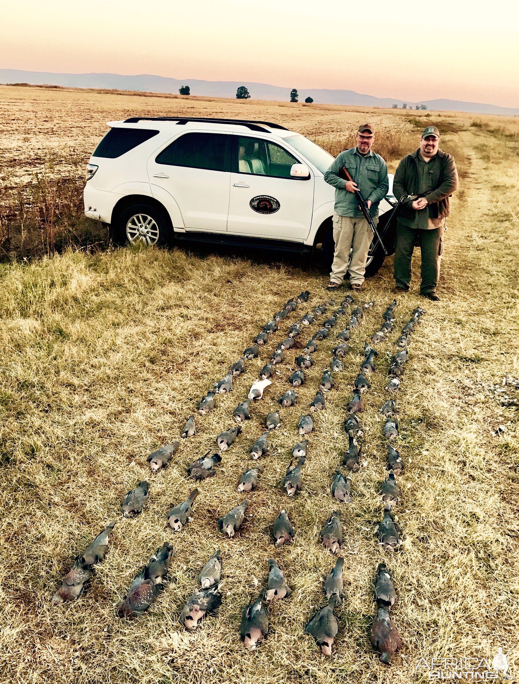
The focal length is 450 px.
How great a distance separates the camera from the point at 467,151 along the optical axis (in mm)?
25062

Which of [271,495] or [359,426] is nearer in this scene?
[271,495]

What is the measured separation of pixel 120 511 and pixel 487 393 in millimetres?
3644

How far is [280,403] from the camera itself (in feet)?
14.1

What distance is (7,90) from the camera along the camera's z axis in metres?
54.1

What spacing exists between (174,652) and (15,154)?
680 inches

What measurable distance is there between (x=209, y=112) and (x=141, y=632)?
148ft

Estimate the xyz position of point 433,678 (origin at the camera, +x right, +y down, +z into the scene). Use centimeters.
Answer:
(85, 166, 220)

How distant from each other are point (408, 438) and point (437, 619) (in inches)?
63.7

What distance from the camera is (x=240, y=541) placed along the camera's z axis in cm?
291

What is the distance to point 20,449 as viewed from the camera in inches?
140

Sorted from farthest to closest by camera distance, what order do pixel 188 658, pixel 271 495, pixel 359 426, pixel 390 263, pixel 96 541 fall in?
pixel 390 263
pixel 359 426
pixel 271 495
pixel 96 541
pixel 188 658

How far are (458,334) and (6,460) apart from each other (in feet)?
16.9

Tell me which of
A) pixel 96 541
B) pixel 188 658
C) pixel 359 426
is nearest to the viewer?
pixel 188 658

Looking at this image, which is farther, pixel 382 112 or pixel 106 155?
pixel 382 112

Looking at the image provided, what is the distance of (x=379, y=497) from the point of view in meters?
3.22

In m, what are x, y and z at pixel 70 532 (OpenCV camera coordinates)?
(-1.23, 1.24, 2.92)

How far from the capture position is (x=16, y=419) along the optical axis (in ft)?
12.8

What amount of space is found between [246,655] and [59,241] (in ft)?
24.3

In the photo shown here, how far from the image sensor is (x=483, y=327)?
235 inches

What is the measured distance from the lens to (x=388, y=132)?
85.5 feet

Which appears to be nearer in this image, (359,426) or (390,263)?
(359,426)

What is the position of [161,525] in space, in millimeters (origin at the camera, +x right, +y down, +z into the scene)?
(-655, 1228, 3000)
